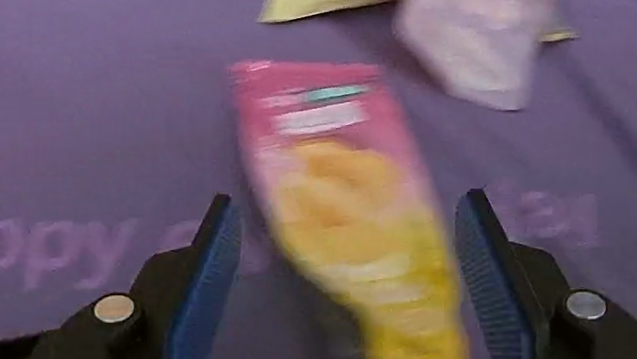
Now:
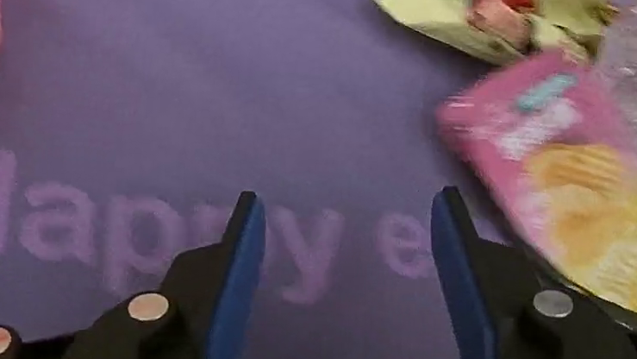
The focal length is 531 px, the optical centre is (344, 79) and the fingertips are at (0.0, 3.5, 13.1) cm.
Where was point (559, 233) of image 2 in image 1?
[311, 231]
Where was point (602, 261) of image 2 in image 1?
[368, 261]
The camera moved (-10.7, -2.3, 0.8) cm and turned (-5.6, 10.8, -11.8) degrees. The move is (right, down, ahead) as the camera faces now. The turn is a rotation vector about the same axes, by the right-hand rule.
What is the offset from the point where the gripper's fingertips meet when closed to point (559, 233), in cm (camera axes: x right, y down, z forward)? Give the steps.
Same point in image 1: (311, 231)
Lens distortion: large, but it has little effect on this depth
Without the rotation = (311, 231) rotated by (5.6, -10.8, 11.8) degrees = (185, 160)
Disparity in x = 185 − 559 = -374 px
Pixels from centre = 185 − 344 = -159 px
Depth = (focal length × move right − pixels from centre × move ahead) / disparity = (531 × (-10.7) − (-159) × 0.8) / (-374) = (-5681.7 − (-127.2)) / (-374) = -5554.5 / (-374) = 14.9 cm
Right of the camera ≈ 6.6 cm
Down from the camera ≈ 4.7 cm
From the fingertips = (right, down, depth) − fingertips = (6.6, 4.7, 14.9) − (0.0, 3.5, 13.1) = (6.6, 1.2, 1.8) cm
Between the fingers? no
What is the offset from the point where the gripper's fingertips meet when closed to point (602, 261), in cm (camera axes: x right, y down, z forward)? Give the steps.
Same point in image 1: (368, 261)
Lens distortion: too large to triangulate
Depth by eye ≈ 14.6 cm
Right of the camera ≈ 8.2 cm
Down from the camera ≈ 5.7 cm
From the fingertips = (right, down, depth) − fingertips = (8.2, 5.7, 14.6) − (0.0, 3.5, 13.1) = (8.2, 2.2, 1.5) cm
Between the fingers? no
